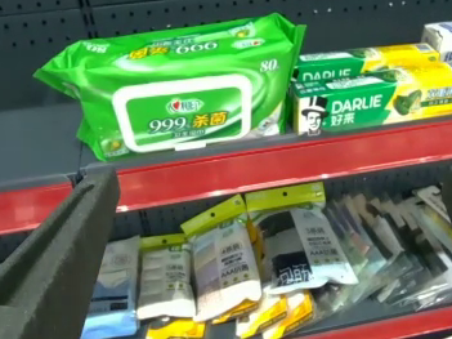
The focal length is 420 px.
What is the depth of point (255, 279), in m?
0.799
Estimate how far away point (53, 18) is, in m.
0.562
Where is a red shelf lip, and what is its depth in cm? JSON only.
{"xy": [417, 143], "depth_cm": 46.4}
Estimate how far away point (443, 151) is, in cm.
48.1
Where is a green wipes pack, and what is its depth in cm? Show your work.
Location: (179, 88)
Edge pixels: (166, 30), (183, 149)
Size in the image = sqrt((183 - 166)^2 + (149 - 30)^2) = 120 px
Actual size ≈ 10.6 cm
Depth = focal length * actual size / size in the image = 420 * 10.6 / 120 = 37.1 cm
